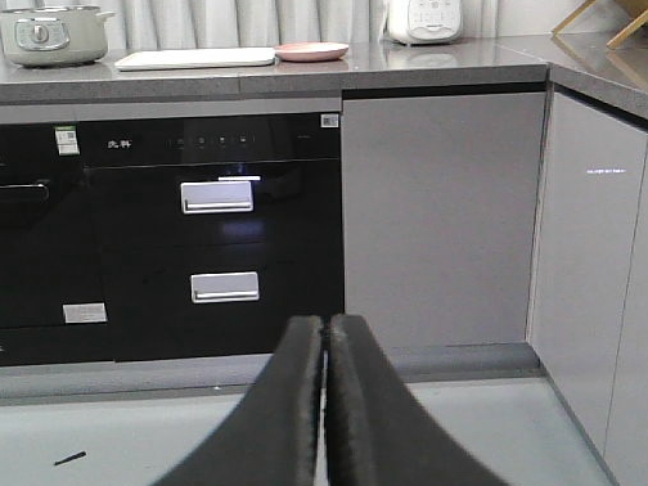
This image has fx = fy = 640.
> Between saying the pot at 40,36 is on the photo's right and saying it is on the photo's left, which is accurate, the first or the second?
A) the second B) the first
A
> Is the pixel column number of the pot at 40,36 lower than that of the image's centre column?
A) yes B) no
A
